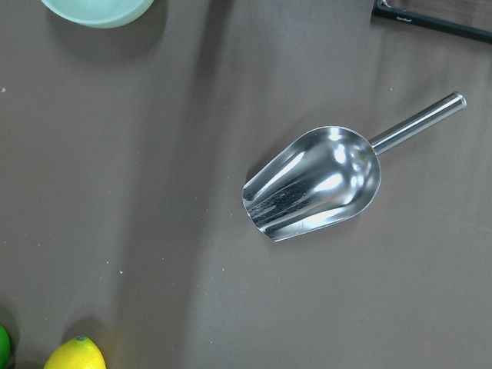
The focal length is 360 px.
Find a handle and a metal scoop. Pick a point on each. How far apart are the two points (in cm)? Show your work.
Handle: at (453, 103), depth ~ 33.7 cm
Metal scoop: at (321, 181), depth ~ 36.8 cm
Difference across the image ~ 14.0 cm
Depth difference = 36.8 - 33.7 = 3.1 cm
Straight-line distance = sqrt(difference across the image**2 + depth difference**2) = sqrt(14.0**2 + 3.1**2) = 14.3 cm
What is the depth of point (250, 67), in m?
0.394
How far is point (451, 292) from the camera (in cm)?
40.1
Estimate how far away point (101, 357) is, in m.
0.402
